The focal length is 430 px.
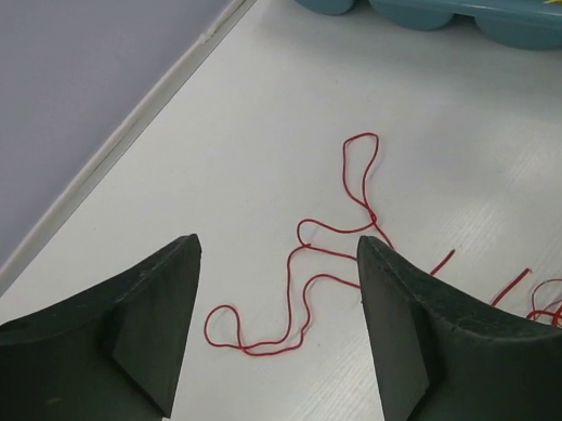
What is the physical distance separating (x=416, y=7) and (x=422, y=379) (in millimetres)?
428

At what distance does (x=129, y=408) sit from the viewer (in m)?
0.092

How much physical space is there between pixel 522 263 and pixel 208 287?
331mm

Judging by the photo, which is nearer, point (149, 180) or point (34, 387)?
point (34, 387)

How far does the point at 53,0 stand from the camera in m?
0.460

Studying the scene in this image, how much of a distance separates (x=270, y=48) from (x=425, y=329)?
55.3 cm

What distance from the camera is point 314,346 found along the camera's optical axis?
43.6cm

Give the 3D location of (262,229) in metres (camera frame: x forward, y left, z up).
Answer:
(0.495, 0.021, -0.022)

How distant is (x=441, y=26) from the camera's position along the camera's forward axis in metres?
0.495

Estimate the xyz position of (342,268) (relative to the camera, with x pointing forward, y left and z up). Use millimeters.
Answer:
(450, -65, -62)

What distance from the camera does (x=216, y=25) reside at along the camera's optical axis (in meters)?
0.623

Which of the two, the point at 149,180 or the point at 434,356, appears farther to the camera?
the point at 149,180

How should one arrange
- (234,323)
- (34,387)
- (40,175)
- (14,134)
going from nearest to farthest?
(34,387)
(234,323)
(14,134)
(40,175)

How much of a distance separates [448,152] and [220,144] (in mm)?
280

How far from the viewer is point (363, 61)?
1.698 ft

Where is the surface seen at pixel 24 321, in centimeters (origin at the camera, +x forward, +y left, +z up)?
(7.8, 4.6, -2.0)

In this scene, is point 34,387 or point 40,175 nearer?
point 34,387

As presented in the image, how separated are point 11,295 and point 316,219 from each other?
441 mm

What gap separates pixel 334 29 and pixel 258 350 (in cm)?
40.7

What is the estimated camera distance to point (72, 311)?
8.4 cm

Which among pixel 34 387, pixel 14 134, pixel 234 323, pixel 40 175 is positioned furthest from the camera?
pixel 40 175

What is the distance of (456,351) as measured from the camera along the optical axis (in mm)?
63

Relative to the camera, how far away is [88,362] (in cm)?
7.4
